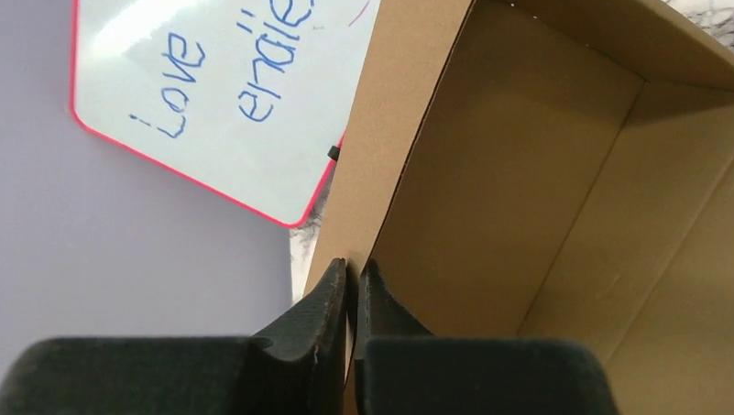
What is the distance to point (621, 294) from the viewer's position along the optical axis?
8.68 inches

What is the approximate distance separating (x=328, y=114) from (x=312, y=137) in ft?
0.110

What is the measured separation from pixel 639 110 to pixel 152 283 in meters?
0.528

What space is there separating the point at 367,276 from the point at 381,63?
71mm

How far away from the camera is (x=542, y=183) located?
0.748ft

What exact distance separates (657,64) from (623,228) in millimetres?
90

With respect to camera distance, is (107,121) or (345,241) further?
(107,121)

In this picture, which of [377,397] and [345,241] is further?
[345,241]

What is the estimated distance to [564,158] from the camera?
22.7cm

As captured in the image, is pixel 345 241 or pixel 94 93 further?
pixel 94 93

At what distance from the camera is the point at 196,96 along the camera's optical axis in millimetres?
431

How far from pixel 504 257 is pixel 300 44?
0.279 m

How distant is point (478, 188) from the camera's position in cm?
21.2

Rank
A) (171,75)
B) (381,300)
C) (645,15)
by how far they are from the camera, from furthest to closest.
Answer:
1. (171,75)
2. (645,15)
3. (381,300)

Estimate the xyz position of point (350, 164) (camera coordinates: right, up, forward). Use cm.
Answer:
(-0.6, 1.6, 14.7)

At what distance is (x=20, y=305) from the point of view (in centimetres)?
41.8

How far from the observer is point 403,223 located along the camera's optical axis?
0.202 m

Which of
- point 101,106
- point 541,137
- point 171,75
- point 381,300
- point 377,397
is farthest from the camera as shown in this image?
point 101,106

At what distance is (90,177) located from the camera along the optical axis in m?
0.469

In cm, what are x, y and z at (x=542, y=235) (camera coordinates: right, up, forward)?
(11.1, -1.8, 24.6)

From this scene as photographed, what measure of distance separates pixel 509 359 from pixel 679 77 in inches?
9.22

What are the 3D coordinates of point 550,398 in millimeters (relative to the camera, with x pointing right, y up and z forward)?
(15, -15, 31)

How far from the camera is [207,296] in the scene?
537 mm
